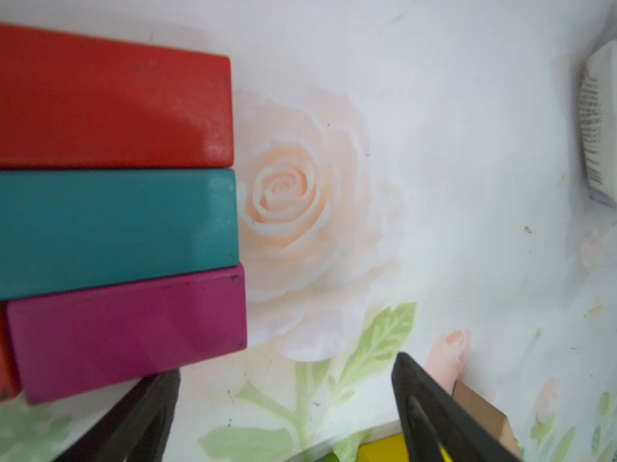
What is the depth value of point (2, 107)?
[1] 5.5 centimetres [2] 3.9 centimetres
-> 1
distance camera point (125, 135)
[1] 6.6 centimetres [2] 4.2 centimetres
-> 1
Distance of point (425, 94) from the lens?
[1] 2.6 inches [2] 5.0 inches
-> 2
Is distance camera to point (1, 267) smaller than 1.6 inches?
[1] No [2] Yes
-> 1
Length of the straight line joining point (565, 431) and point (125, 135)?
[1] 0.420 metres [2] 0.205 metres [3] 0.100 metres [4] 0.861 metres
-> 1
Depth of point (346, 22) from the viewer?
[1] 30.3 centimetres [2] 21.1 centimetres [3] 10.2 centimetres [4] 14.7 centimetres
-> 3
